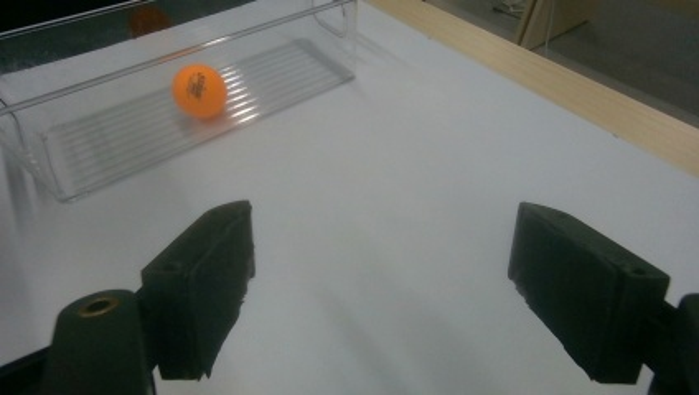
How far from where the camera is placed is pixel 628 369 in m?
0.069

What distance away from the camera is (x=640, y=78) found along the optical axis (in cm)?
148.8

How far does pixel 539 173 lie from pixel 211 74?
0.253 meters

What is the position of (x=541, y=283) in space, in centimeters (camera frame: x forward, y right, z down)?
(8.5, 4.6, 2.1)

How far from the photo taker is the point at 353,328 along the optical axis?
7.40 inches

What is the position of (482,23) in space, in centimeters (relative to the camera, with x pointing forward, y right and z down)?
(180.2, 67.4, -87.8)

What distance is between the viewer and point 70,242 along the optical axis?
222 mm

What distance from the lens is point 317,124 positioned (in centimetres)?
29.2

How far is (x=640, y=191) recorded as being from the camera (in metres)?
0.244

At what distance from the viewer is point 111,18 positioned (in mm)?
269

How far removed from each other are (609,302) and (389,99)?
0.881 feet

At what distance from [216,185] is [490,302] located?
0.191 metres

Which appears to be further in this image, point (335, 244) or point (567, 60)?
point (567, 60)

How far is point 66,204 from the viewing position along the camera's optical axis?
24.1 centimetres

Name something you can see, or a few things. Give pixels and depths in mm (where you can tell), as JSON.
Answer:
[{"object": "orange ball", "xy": [198, 91], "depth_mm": 270}, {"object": "long clear plastic tray", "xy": [272, 61]}]

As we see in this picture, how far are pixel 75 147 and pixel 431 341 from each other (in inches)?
11.52

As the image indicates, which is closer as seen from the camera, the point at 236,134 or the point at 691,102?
the point at 236,134

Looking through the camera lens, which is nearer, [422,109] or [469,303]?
[469,303]
